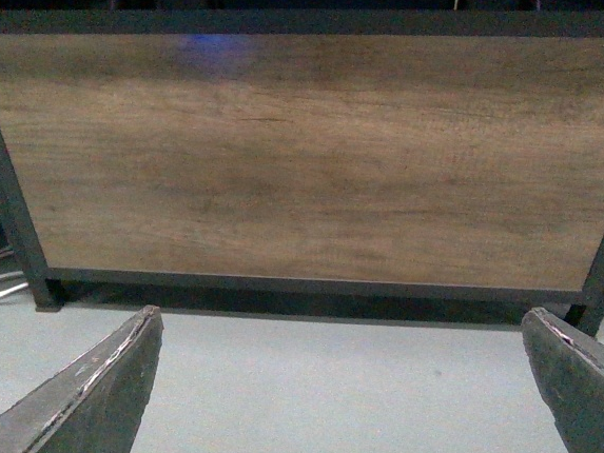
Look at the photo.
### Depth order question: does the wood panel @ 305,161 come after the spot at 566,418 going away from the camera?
yes

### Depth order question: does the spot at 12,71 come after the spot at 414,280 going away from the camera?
no

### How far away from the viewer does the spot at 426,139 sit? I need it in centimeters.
59.2

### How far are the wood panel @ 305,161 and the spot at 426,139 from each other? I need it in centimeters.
17.6

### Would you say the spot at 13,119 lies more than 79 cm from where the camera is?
no

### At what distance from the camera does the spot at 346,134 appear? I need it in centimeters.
59.7

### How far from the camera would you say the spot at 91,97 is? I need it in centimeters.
59.5

